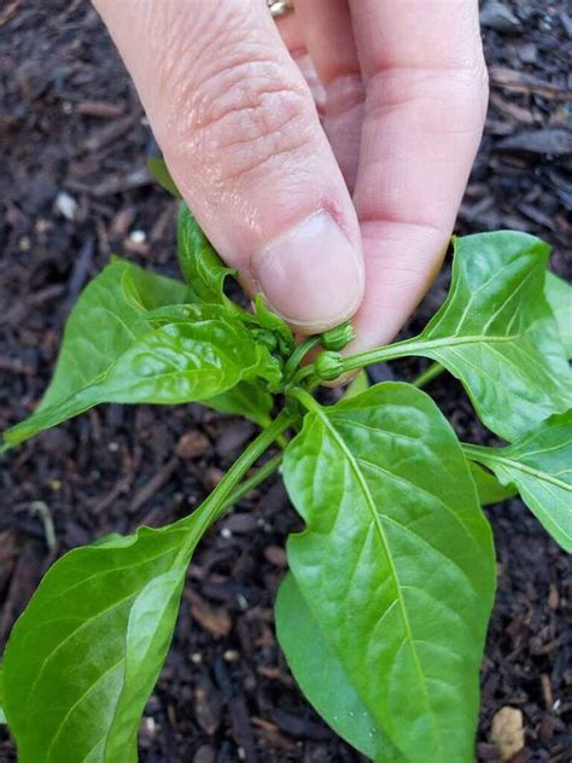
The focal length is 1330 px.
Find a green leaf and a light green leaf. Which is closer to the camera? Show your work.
Green leaf: at (106, 325), depth ≈ 24.6 cm
Light green leaf: at (396, 561), depth ≈ 19.5 cm
Compare the depths: 19.5 < 24.6
Closer: light green leaf
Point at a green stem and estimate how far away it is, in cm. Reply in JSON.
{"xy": [233, 481], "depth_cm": 21.8}
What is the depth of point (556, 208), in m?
0.306
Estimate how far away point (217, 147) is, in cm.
21.9
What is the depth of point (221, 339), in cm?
20.4
